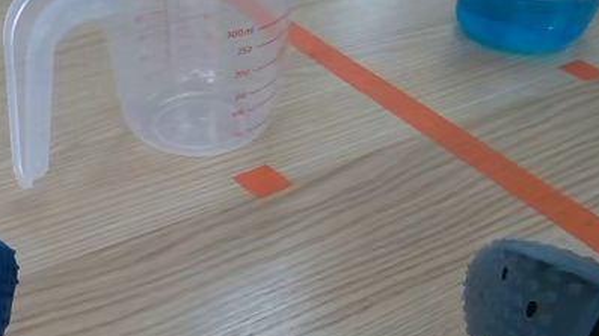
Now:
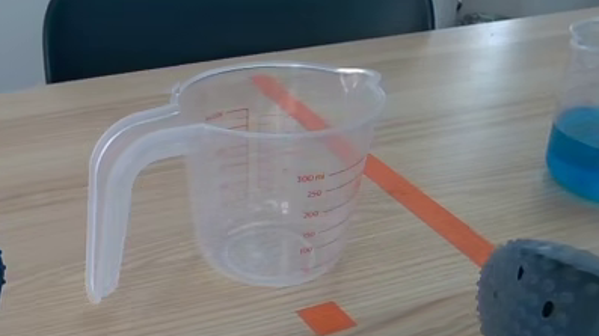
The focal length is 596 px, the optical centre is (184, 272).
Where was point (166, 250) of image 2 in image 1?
[92, 130]
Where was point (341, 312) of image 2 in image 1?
[277, 174]
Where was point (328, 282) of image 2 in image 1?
[260, 147]
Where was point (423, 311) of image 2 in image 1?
[353, 166]
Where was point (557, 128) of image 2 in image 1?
out of view
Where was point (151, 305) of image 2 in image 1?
[85, 185]
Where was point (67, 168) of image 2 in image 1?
out of view
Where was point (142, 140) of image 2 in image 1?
[59, 2]
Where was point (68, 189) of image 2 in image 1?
out of view
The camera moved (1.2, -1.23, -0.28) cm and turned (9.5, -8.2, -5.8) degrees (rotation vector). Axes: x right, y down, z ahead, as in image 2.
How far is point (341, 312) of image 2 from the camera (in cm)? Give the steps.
Match in image 1: (277, 174)
Lens distortion: small
Corrected for the turn = (277, 174) rotated by (-9.5, 8.2, 5.8) degrees = (370, 287)
Disparity in x = 370 - 341 = 29 px
Pixels from centre = 370 - 184 = 186 px
Depth = (focal length * move right - pixels from centre * move ahead) / disparity = (596 * 1.2 - 186 * (-0.28)) / 29 = (715.2 - (-52.08)) / 29 = 767.28 / 29 = 26.5 cm
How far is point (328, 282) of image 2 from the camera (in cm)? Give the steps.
Match in image 1: (260, 147)
Lens distortion: small
Corrected for the turn = (260, 147) rotated by (-9.5, 8.2, 5.8) degrees = (354, 258)
Disparity in x = 354 - 328 = 26 px
Pixels from centre = 354 - 184 = 170 px
Depth = (focal length * move right - pixels from centre * move ahead) / disparity = (596 * 1.2 - 170 * (-0.28)) / 26 = (715.2 - (-47.6)) / 26 = 762.8 / 26 = 29.3 cm
